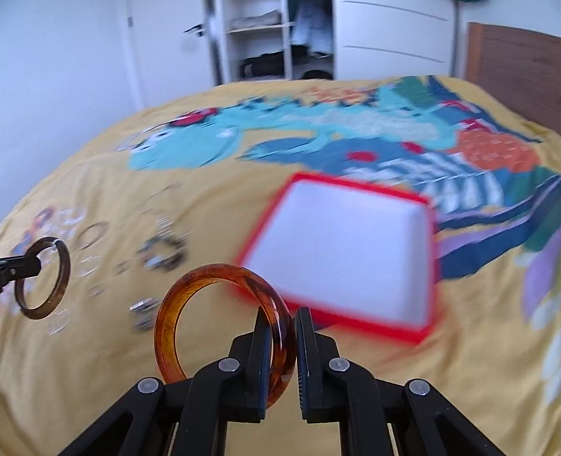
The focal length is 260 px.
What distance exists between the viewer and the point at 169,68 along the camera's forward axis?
5.855ft

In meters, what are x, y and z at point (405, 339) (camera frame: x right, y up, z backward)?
(0.117, -0.103, -0.209)

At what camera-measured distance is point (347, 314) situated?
0.719 ft

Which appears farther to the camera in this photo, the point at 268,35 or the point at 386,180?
the point at 268,35

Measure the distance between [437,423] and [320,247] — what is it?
0.278 metres

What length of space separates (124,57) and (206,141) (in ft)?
7.229

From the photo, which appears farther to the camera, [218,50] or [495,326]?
[218,50]

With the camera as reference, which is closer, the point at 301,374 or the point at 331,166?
the point at 301,374

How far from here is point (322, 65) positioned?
5.573 feet

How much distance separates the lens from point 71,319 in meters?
0.255

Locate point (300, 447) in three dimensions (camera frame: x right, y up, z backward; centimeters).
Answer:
(1.6, -17.6, -15.5)

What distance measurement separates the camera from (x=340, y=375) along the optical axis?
69mm

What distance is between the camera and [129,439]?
4.0 cm

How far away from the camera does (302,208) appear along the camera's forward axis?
382mm

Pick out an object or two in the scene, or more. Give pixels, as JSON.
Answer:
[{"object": "amber bangle", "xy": [176, 297]}]

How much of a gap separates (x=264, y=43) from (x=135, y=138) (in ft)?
4.468

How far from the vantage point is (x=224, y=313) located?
26.4 cm

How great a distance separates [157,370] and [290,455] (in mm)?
153
